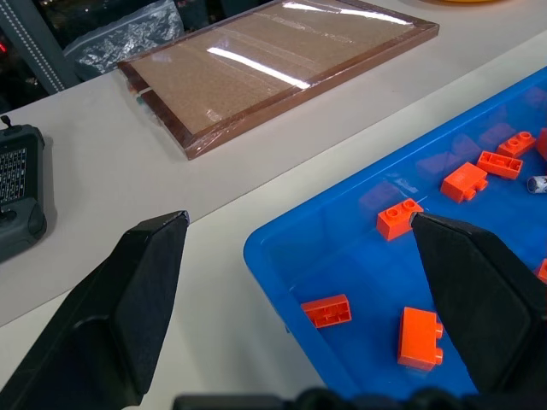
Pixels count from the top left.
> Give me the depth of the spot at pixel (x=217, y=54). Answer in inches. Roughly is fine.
I'd say 19 inches.
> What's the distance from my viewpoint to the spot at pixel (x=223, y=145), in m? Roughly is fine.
0.36 metres or so.
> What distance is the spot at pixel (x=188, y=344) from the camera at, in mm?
The camera is 224 millimetres from the spot at pixel (x=188, y=344).
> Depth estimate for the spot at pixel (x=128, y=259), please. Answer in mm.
I'd say 69 millimetres.
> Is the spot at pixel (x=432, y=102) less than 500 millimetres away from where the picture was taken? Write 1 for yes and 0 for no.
1
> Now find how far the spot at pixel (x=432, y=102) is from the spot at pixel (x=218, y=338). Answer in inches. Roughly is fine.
They're about 13 inches apart.
